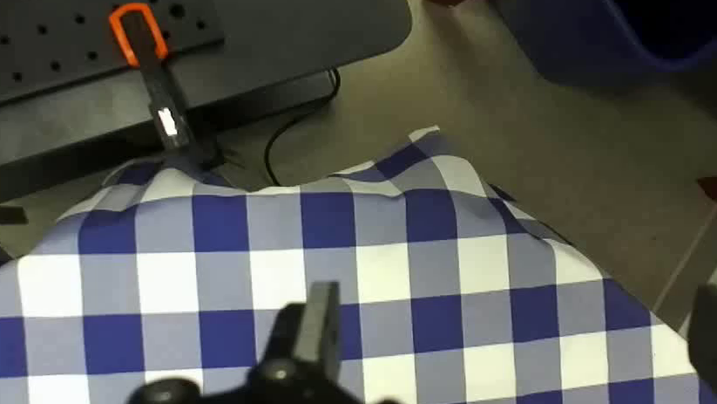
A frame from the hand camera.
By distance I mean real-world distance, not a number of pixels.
[request] Quick check: how far is pixel <213, 341> from pixel <390, 132>?
[reply] Approx. 895 millimeters
[request] Tell me the distance between the camera and pixel <339, 401>.
[reply] Approx. 105 millimeters
[request] Find the distance between pixel <339, 401> and pixel <498, 20>.
[reply] Approx. 1332 millimeters
[request] distance camera pixel <262, 240>
[reply] Approx. 486 millimeters
